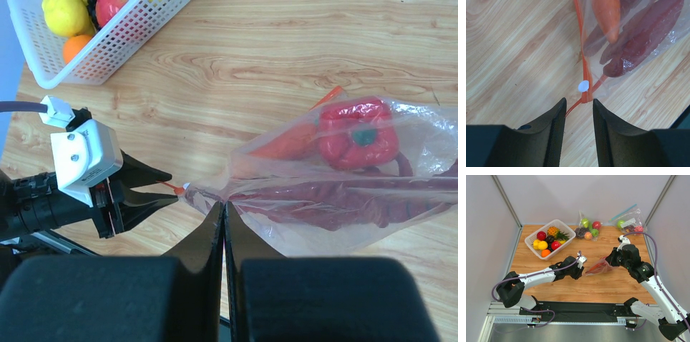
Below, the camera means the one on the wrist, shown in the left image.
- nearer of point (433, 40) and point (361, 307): Point (361, 307)
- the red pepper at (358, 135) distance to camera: 12.7 in
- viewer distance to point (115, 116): 20.5 in
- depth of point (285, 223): 12.2 in
